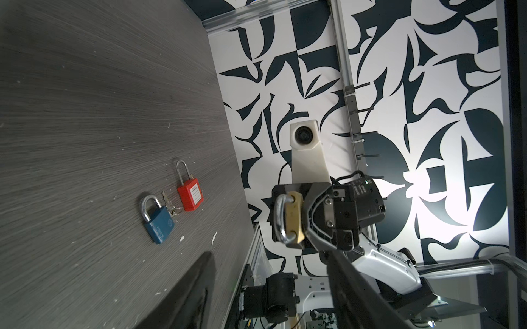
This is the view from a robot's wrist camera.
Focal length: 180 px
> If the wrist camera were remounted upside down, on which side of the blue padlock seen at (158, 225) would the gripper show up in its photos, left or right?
left
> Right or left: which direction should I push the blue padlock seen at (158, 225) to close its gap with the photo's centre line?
right
